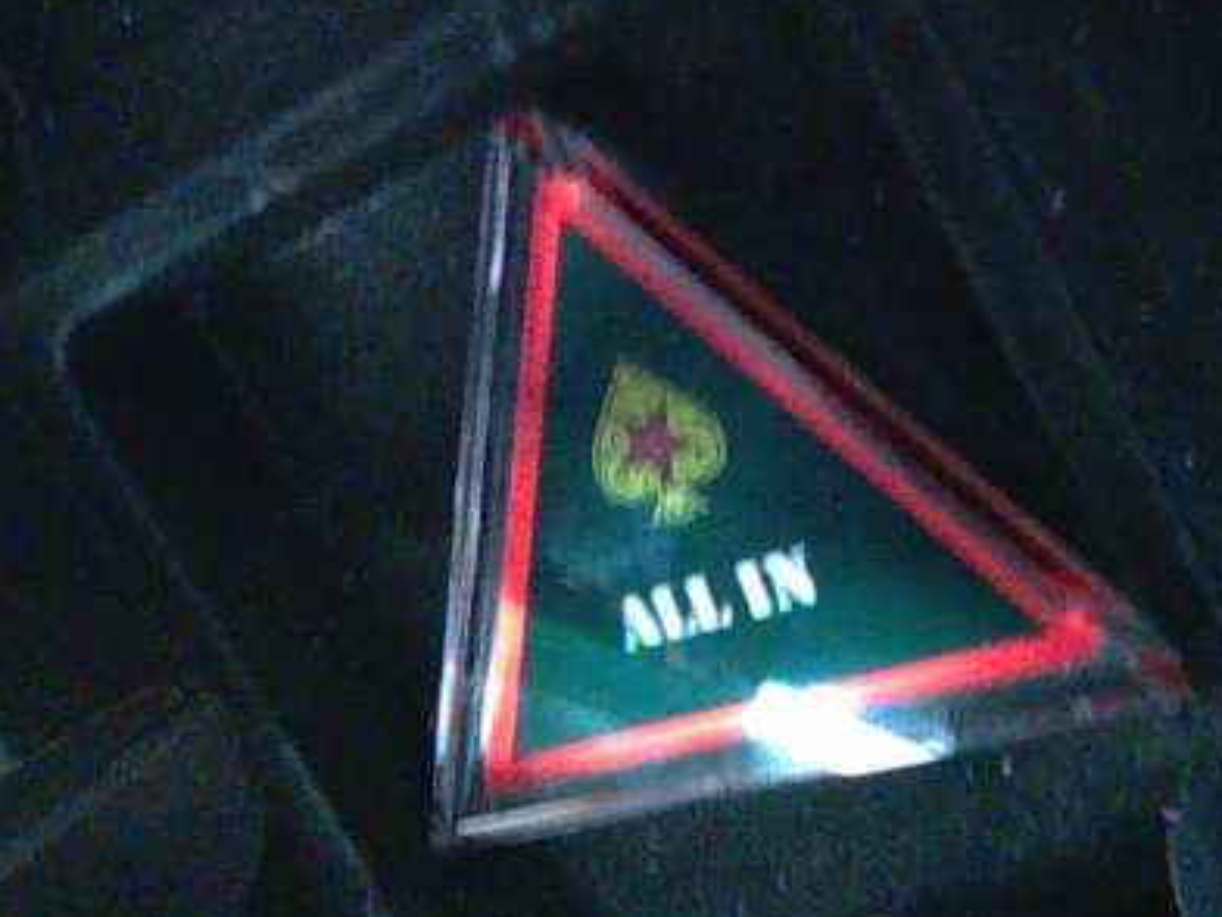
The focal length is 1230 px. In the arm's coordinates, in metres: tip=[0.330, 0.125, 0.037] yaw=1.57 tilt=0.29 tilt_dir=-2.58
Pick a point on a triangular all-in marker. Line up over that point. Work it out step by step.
Triangular all-in marker: pixel (731, 584)
Where the gripper would land: (734, 656)
Offset right in the image ≈ 0.000 m
Offset up in the image ≈ 0.006 m
Image right, in the arm's axes = (cos(yaw), sin(yaw)) = (cos(1.57), sin(1.57)) = (0.001, 1.000)
Image up, in the arm's axes = (-sin(yaw), cos(yaw)) = (-1.000, 0.001)
Move = offset right · image right + offset up · image up = 0.000 · (0.001, 1.000) + 0.006 · (-1.000, 0.001) = (-0.006, 0.000) m
New position = tip + move = (0.330, 0.125) + (-0.006, 0.000) = (0.324, 0.125) m
Length of the move = √((-0.006)² + 0.000²) = 0.006 m
Lined up before the move (within 0.02 m)? 0.006 < 0.02, so yes
